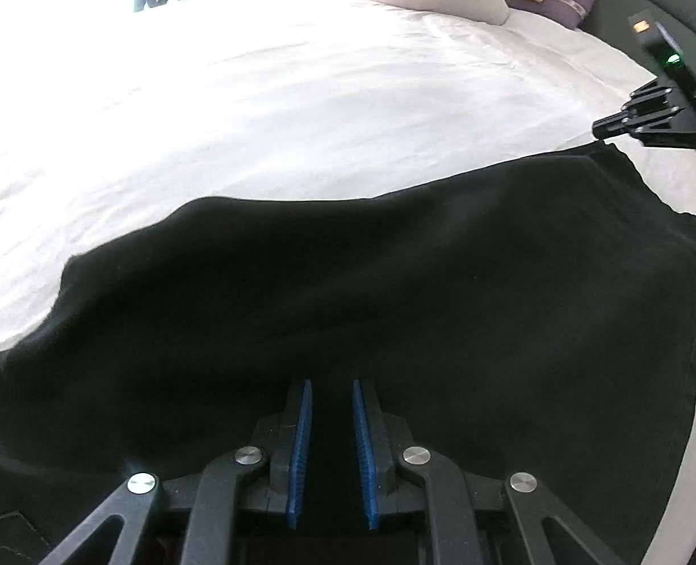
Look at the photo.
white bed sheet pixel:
column 227, row 104
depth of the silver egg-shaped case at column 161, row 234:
not in the image
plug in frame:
no
